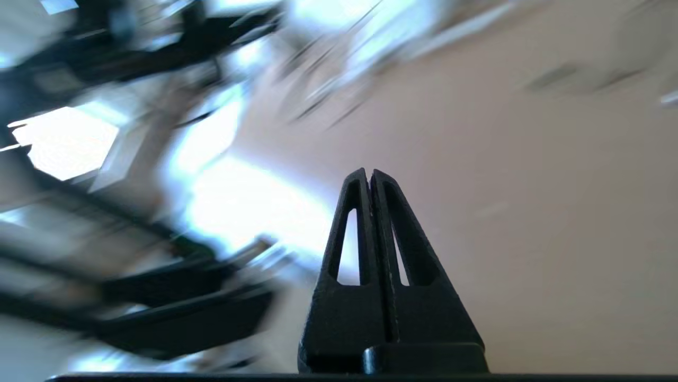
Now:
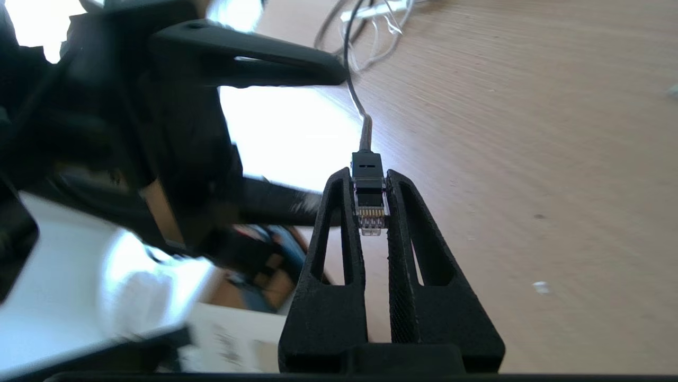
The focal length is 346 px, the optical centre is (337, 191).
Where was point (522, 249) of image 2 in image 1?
[472, 193]
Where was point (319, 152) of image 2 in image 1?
[309, 189]
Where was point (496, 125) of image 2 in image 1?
[438, 127]
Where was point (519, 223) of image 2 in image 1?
[467, 179]
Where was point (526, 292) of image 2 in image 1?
[482, 218]
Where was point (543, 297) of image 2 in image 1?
[493, 216]
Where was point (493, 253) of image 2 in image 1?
[455, 204]
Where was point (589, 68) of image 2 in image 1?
[485, 81]
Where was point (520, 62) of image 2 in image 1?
[444, 88]
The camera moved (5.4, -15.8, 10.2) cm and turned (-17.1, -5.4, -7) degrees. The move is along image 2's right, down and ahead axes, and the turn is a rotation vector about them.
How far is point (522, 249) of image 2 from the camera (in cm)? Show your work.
Same point in image 1: (472, 193)
Lens distortion: small
Corrected for the turn = (472, 193) rotated by (17.1, 5.4, 7) degrees = (523, 105)
Parallax in y = 105 - 249 = -144 px
Pixels from centre = 105 - 191 = -86 px
Depth = (focal length * move down - pixels from centre * move ahead) / parallax = (346 * (-15.8) - (-86) * 10.2) / (-144) = (-5466.8 - (-877.2)) / (-144) = -4589.6 / (-144) = 31.9 cm
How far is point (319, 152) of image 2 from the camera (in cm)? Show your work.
Same point in image 1: (309, 189)
Lens distortion: small
Corrected for the turn = (309, 189) rotated by (17.1, 5.4, 7) degrees = (348, 81)
Parallax in y = 81 - 152 = -71 px
Pixels from centre = 81 - 191 = -110 px
Depth = (focal length * move down - pixels from centre * move ahead) / parallax = (346 * (-15.8) - (-110) * 10.2) / (-71) = (-5466.8 - (-1122)) / (-71) = -4344.8 / (-71) = 61.2 cm
